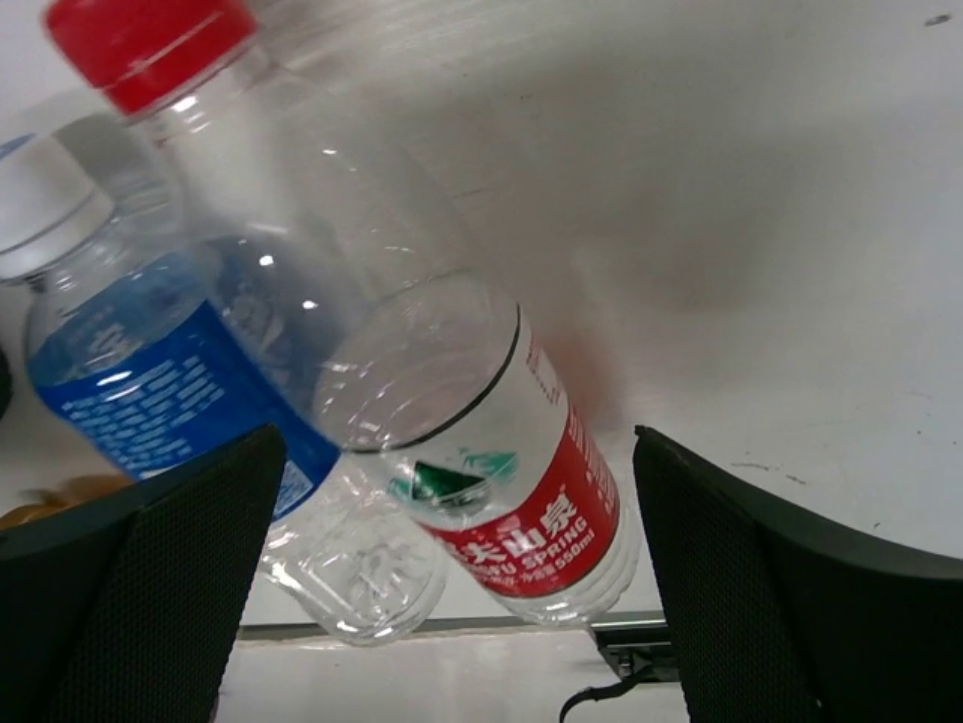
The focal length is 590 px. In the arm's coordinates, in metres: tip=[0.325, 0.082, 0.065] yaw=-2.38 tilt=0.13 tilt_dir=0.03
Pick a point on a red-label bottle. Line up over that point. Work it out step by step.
Red-label bottle: pixel (504, 505)
Where the gripper would land: (457, 436)
Offset right in the picture ≈ 0.013 m
Offset up in the picture ≈ -0.024 m
Picture right, in the arm's axes = (cos(yaw), sin(yaw)) = (cos(-2.38), sin(-2.38)) = (-0.724, -0.690)
Picture up, in the arm's axes = (-sin(yaw), cos(yaw)) = (0.690, -0.724)
Move = offset right × picture right + offset up × picture up = 0.013 × (-0.724, -0.690) + (-0.024) × (0.690, -0.724) = (-0.026, 0.008) m
Goal = tip + move = (0.325, 0.082) + (-0.026, 0.008) = (0.299, 0.090) m
Length of the move = √((-0.026)² + 0.008²) = 0.027 m
Lined up already (within 0.02 m)? 0.027 ≥ 0.02, so no
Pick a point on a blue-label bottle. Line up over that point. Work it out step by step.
Blue-label bottle: pixel (158, 369)
Where the gripper would land: (457, 436)
Offset right in the picture ≈ -0.073 m
Offset up in the picture ≈ 0.017 m
Picture right, in the arm's axes = (cos(yaw), sin(yaw)) = (cos(-2.38), sin(-2.38)) = (-0.724, -0.690)
Picture up, in the arm's axes = (-sin(yaw), cos(yaw)) = (0.690, -0.724)
Move = offset right × picture right + offset up × picture up = -0.073 × (-0.724, -0.690) + 0.017 × (0.690, -0.724) = (0.065, 0.038) m
Goal = tip + move = (0.325, 0.082) + (0.065, 0.038) = (0.390, 0.120) m
Length of the move = √(0.065² + 0.038²) = 0.075 m
Lined up already (within 0.02 m)? 0.075 ≥ 0.02, so no
